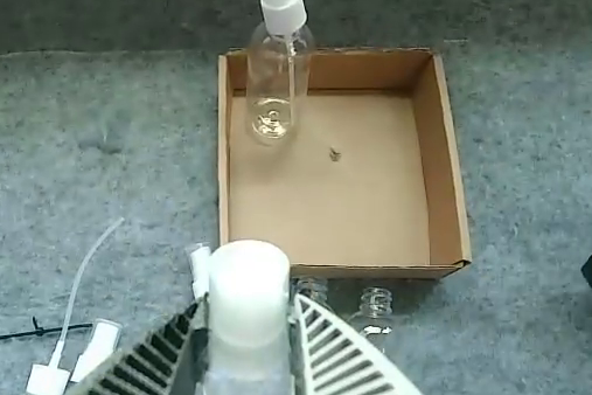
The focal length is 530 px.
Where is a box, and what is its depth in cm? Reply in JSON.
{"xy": [359, 198], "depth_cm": 37.9}
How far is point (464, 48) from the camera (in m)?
0.419
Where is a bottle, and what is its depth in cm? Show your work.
Location: (281, 48)
Edge pixels: (248, 49), (312, 51)
Apparent size = √((312 − 248)² + (51 − 49)²) = 64 px
True size ≈ 3.9 cm
Depth = focal length × true size ÷ apparent size = 530 × 3.9 ÷ 64 = 32.3 cm
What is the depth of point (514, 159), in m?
0.388
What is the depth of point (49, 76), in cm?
41.3
